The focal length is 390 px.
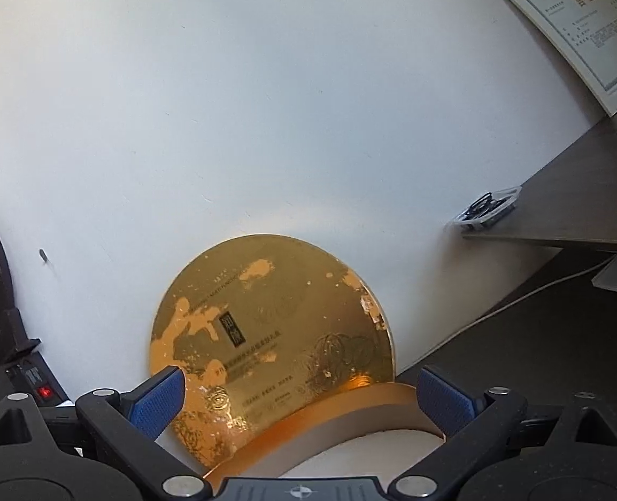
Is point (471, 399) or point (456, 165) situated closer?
point (471, 399)

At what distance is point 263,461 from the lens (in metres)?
0.453

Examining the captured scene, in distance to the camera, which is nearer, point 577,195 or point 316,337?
point 577,195

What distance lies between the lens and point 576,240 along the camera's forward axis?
0.814 ft

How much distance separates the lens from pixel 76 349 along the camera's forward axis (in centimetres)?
61.0

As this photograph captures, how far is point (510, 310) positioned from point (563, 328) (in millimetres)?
134

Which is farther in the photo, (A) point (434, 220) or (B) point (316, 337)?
(A) point (434, 220)

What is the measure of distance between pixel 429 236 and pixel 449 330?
0.146 metres

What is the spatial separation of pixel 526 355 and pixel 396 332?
0.723 ft

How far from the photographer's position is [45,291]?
61.0 centimetres

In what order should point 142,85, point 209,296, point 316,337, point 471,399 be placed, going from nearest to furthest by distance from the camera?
1. point 471,399
2. point 316,337
3. point 209,296
4. point 142,85

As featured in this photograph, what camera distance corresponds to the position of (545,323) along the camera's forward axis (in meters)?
0.411

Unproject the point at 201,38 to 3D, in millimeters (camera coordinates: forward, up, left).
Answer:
(571, 350, 173)

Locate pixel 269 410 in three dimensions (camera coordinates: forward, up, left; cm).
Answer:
(48.9, -20.8, 5.0)

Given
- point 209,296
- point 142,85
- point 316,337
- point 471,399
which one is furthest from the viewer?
point 142,85

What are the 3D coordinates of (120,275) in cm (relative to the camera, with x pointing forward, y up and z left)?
(60.0, -3.8, 30.7)

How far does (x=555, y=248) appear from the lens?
1.792 ft

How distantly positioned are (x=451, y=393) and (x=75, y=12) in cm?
86.0

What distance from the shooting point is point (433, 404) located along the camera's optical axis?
10.9 cm

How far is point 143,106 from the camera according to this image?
22.96 inches

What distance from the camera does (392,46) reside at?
55.5cm

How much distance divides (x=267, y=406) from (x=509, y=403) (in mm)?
455

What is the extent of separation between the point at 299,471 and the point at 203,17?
69.6 cm
